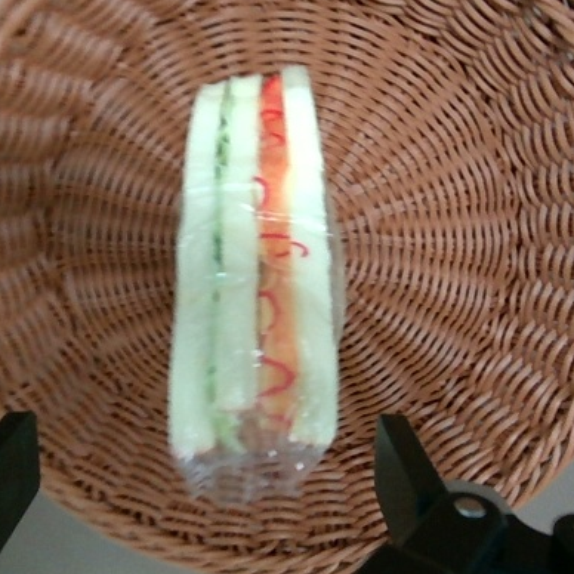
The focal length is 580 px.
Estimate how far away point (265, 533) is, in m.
0.263
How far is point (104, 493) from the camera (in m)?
0.256
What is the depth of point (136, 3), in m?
0.237
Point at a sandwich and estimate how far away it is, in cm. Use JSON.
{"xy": [253, 277], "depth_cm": 18.3}
